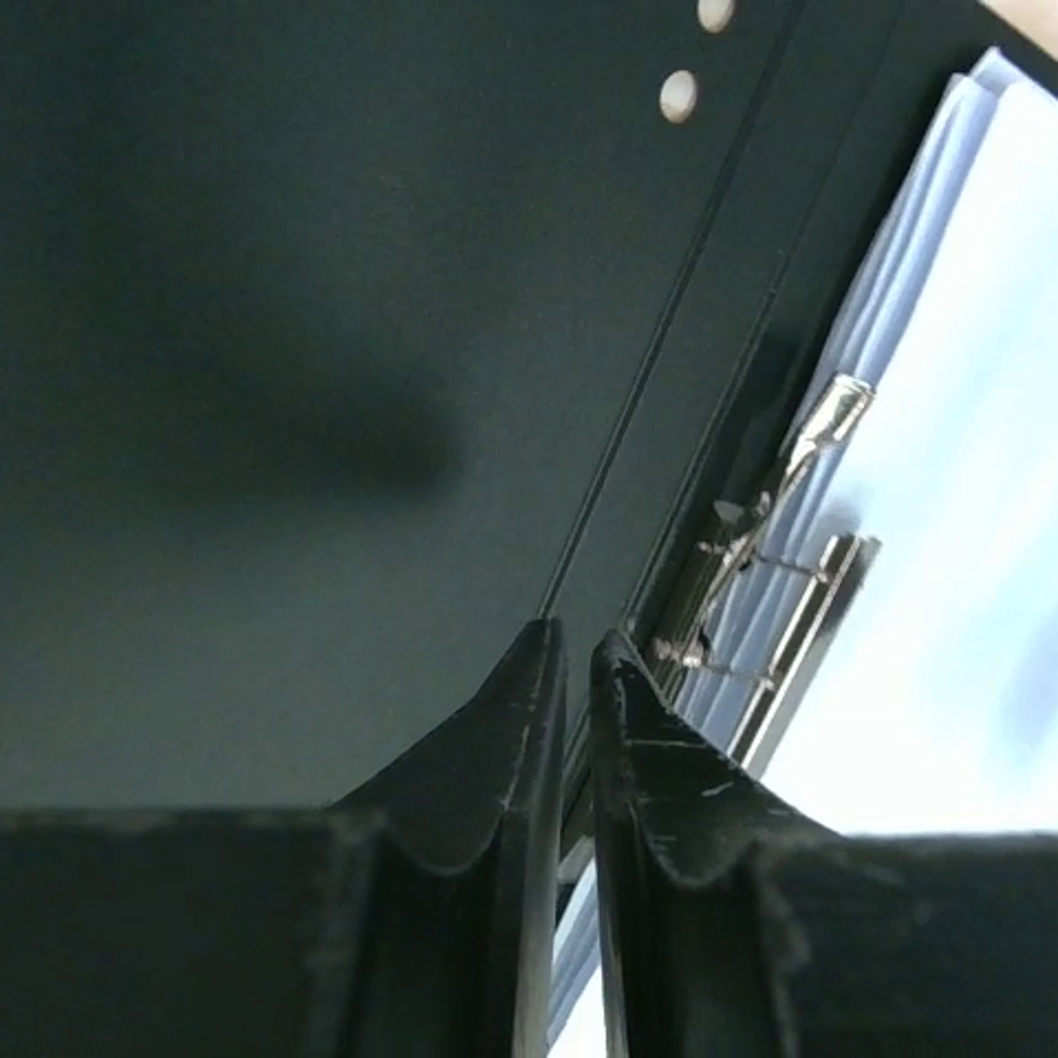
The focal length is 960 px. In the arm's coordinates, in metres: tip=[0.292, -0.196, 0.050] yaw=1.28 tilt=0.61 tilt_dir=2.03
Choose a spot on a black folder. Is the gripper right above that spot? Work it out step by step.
Black folder: pixel (221, 342)
Spot straight below the gripper: (478, 549)
Offset right in the picture ≈ -0.039 m
Offset up in the picture ≈ 0.045 m
Picture right, in the arm's axes = (cos(yaw), sin(yaw)) = (cos(1.28), sin(1.28)) = (0.287, 0.958)
Picture up, in the arm's axes = (-sin(yaw), cos(yaw)) = (-0.958, 0.287)
Move = offset right * picture right + offset up * picture up = -0.039 * (0.287, 0.958) + 0.045 * (-0.958, 0.287) = (-0.054, -0.024) m
Goal = tip + move = (0.292, -0.196) + (-0.054, -0.024) = (0.238, -0.220) m
Distance to move = sqrt((-0.054)^2 + (-0.024)^2) = 0.059 m
Lined up (within 0.02 m)? 0.059 >= 0.02, so no
